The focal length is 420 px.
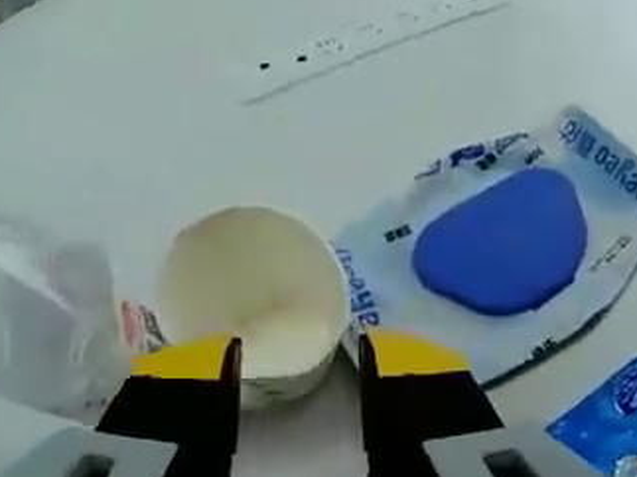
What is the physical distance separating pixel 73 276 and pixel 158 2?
0.497m

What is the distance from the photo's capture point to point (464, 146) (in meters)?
0.260

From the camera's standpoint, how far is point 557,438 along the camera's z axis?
0.489 ft

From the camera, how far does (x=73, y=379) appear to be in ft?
0.315

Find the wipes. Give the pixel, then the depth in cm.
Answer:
[525,241], 20.5 cm

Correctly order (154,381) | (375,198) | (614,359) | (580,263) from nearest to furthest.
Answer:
(154,381)
(614,359)
(580,263)
(375,198)

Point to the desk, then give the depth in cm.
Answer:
(249, 0), 40.9 cm

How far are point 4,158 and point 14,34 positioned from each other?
39.0cm

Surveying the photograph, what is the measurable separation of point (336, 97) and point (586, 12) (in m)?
0.299

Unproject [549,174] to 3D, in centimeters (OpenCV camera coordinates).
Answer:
(14.0, -3.3, 22.3)

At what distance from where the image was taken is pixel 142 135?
1.025 ft

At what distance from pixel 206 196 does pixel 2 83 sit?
1.389 ft

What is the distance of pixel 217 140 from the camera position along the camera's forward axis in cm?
29.5

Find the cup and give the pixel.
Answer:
(249, 326)

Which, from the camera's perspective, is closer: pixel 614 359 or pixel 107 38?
pixel 614 359

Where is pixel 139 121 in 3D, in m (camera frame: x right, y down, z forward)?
(-0.154, -0.096, 0.322)

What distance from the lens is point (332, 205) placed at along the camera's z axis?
0.252 metres

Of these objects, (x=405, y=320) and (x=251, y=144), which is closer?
(x=405, y=320)

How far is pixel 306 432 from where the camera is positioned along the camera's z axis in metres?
0.187

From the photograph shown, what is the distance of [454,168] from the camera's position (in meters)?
0.245
